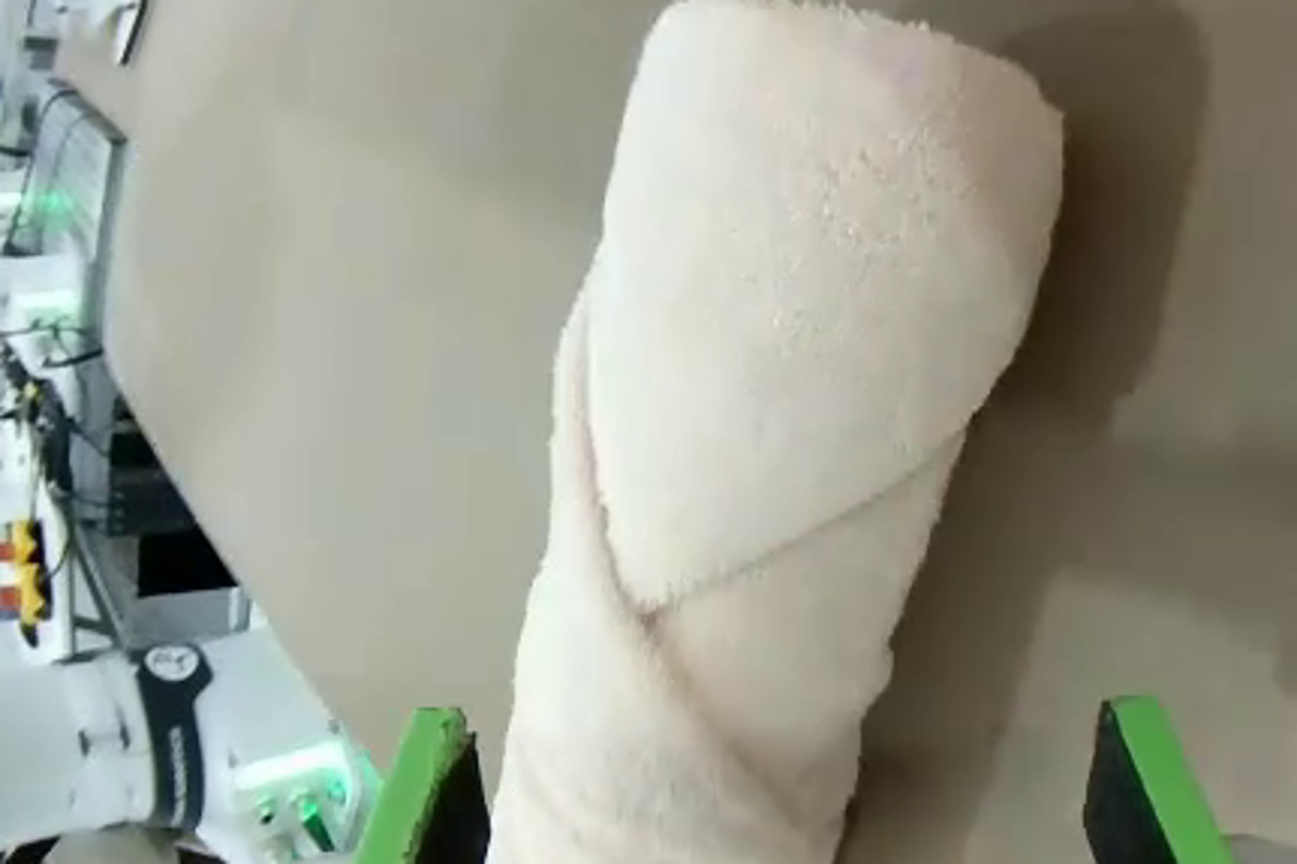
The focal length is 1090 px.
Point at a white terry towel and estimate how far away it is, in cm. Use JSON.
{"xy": [801, 314], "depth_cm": 15.7}
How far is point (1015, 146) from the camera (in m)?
0.158
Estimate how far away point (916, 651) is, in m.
0.217
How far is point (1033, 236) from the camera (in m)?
0.165
